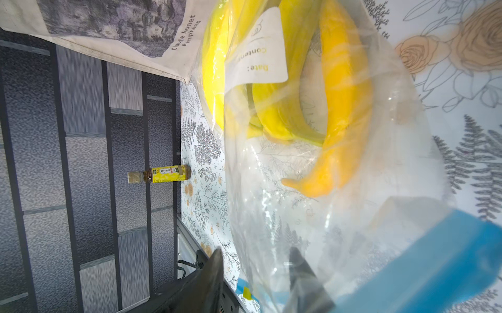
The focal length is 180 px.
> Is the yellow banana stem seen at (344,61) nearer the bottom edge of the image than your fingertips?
no
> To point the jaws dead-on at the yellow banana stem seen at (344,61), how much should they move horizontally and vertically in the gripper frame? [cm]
7.1 cm to the right, 9.0 cm up
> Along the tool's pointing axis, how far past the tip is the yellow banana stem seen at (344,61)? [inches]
~3.8 in
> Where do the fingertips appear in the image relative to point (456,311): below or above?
above
